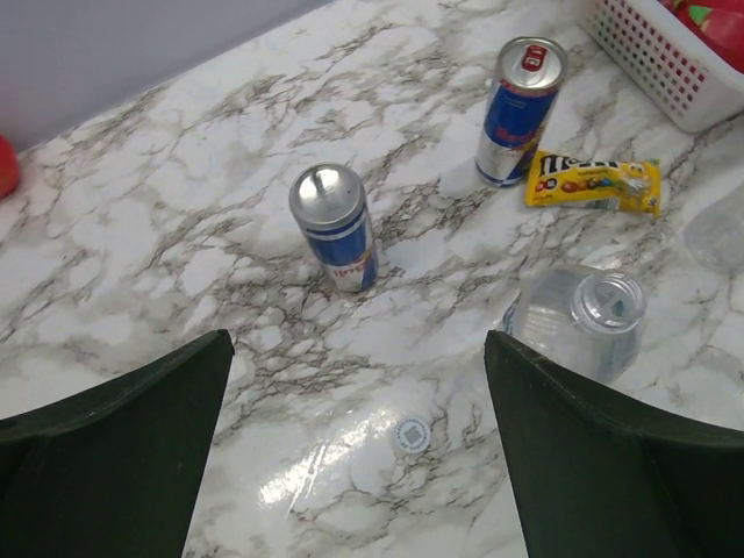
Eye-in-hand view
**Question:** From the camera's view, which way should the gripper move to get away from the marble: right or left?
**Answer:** right

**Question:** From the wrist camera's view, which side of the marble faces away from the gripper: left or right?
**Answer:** left

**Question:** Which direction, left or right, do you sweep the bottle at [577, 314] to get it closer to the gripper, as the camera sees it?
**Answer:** left

